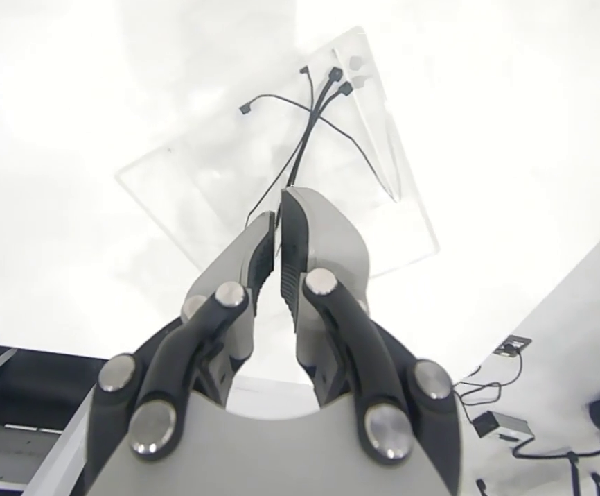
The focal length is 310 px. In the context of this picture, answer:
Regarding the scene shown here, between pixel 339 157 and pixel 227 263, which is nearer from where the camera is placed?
pixel 227 263

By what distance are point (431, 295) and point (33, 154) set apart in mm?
237

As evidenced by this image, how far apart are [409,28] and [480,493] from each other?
117.60 inches

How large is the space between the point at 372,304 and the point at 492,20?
0.161 metres

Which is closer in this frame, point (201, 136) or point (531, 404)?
point (201, 136)

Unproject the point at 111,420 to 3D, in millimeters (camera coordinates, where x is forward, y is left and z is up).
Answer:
(65, 39, -34)

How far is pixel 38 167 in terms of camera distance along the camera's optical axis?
0.442 ft

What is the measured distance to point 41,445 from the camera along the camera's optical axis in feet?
1.923

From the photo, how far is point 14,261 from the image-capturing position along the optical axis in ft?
0.546

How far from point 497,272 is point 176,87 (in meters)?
0.211

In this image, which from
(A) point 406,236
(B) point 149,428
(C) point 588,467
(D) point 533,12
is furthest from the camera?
(C) point 588,467

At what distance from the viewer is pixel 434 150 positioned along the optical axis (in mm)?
151

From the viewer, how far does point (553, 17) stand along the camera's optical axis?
0.121m

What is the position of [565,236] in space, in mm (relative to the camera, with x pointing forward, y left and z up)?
(194, -152, 9)

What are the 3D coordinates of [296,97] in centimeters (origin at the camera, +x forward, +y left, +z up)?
(12.9, 0.2, 6.7)

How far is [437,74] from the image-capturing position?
12.9cm

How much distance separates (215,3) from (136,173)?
0.273ft

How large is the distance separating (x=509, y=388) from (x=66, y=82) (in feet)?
6.473

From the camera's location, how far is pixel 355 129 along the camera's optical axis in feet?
0.461

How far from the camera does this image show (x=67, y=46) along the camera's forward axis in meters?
0.106

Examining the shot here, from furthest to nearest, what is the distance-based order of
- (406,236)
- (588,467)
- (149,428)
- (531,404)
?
(588,467)
(531,404)
(406,236)
(149,428)

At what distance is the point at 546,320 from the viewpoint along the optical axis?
4.434ft

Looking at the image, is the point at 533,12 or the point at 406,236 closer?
the point at 533,12
